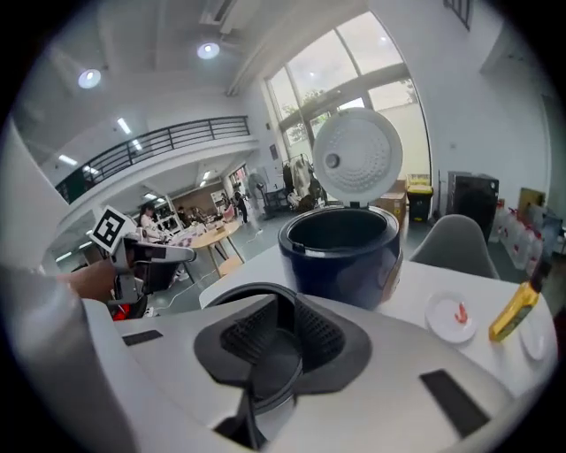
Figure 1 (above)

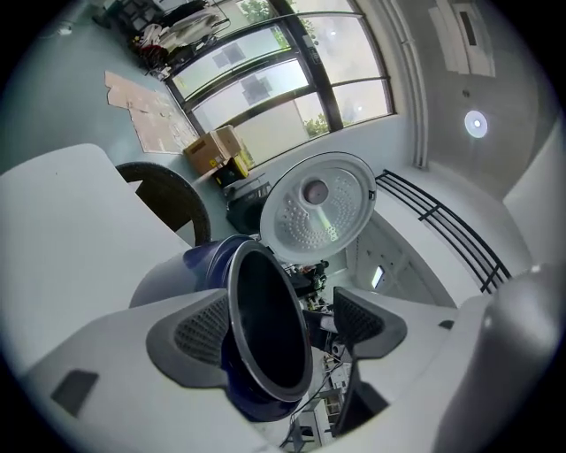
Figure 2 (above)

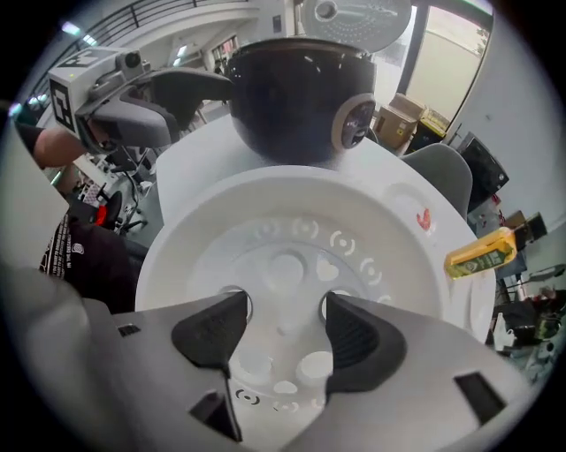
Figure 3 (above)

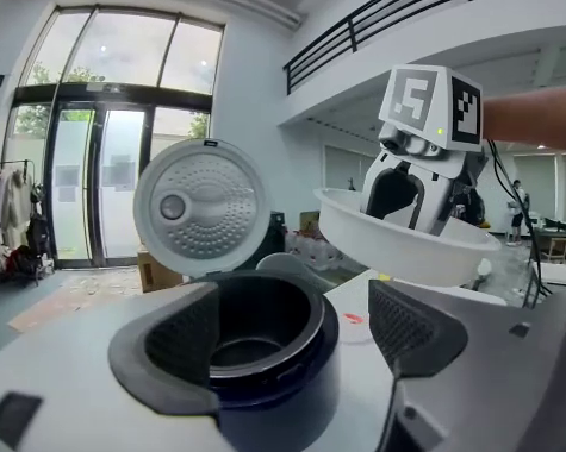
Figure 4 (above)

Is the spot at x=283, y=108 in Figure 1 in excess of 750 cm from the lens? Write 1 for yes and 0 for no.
0

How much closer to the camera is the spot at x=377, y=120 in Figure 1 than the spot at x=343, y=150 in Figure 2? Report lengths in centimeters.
276.6 cm

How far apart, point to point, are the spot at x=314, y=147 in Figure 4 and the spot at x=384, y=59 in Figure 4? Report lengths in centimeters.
295.2 cm

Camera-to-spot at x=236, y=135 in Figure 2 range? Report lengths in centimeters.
233.3 cm

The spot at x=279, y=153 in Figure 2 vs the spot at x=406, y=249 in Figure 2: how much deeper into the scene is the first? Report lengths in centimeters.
122.0 cm

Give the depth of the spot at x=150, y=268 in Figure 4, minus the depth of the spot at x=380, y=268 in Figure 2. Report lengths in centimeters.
-111.5 cm

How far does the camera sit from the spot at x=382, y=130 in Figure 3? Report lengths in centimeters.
157.0 cm

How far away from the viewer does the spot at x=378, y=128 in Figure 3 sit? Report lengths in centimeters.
162.2 cm

